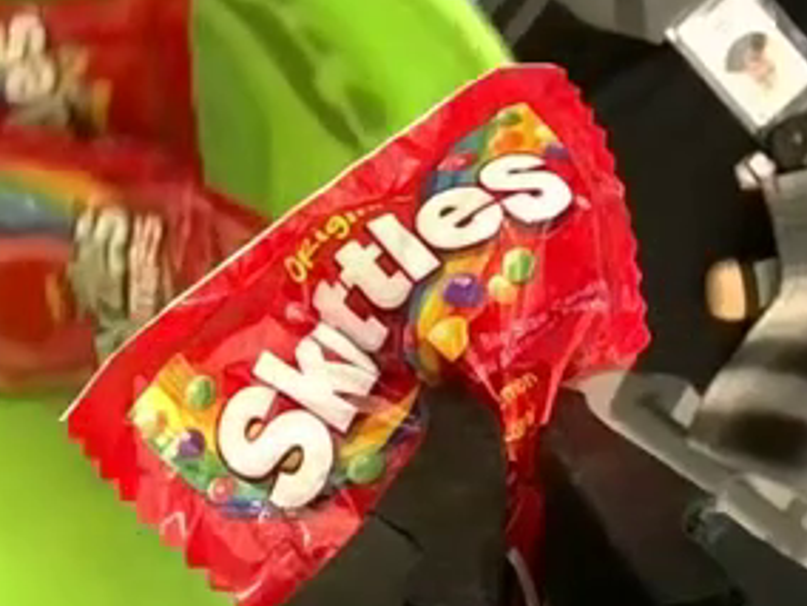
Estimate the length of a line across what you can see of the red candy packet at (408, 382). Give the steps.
Actual span ~ 6.7 cm
Edges: (188, 556), (627, 212)
Span in the image = sqrt((627 - 188)**2 + (556 - 212)**2) = 558 px
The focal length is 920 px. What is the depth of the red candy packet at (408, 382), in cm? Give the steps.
Depth = focal length * actual span / span in the image = 920 * 6.7 / 558 = 11.0 cm
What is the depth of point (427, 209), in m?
0.11
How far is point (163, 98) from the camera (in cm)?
18.3
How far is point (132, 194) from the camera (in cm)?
17.5
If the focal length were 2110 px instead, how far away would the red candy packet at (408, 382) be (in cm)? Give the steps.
Depth = focal length * actual span / span in the image = 2110 * 6.7 / 558 = 25.3 cm
